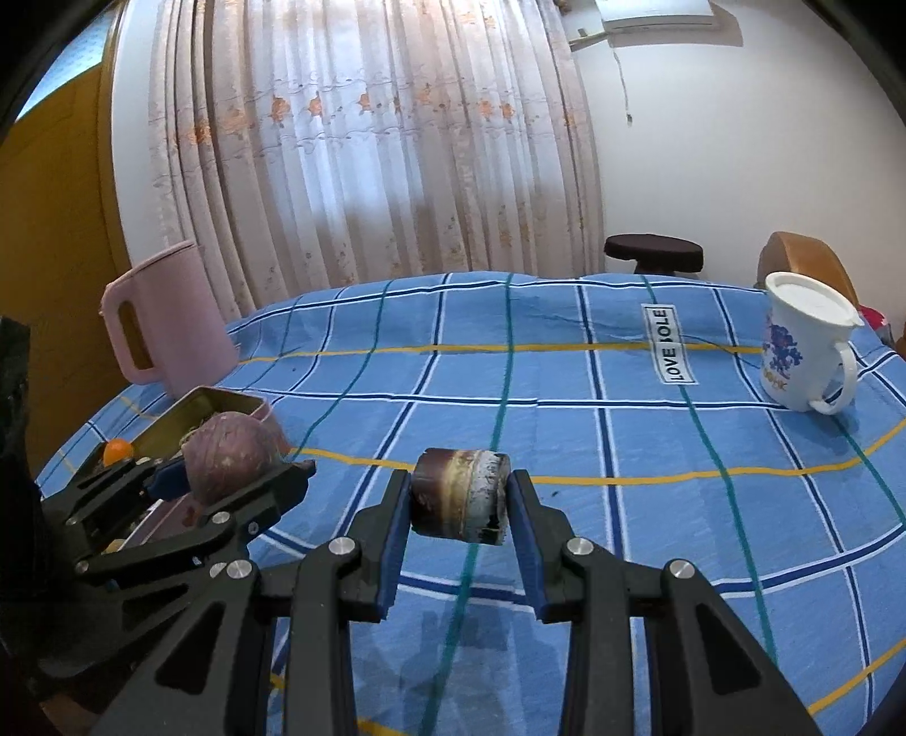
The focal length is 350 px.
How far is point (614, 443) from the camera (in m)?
0.215
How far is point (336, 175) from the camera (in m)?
1.010
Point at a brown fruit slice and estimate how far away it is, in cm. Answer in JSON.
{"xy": [459, 496], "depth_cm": 10.8}
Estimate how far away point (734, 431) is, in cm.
19.6
